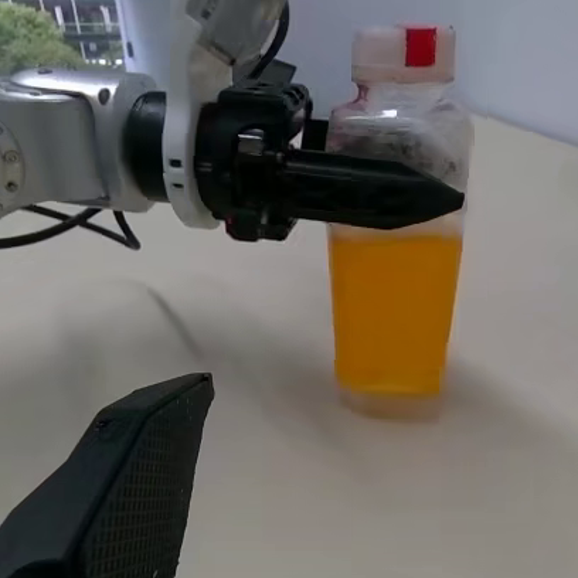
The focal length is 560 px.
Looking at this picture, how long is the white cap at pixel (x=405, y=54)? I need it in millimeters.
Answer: 43 millimeters
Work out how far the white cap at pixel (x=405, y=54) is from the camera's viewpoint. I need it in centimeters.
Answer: 23.3 centimeters
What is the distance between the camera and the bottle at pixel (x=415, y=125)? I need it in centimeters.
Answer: 22.7 centimeters
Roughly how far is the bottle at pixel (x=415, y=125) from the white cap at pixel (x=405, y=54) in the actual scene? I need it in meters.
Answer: 0.033 meters
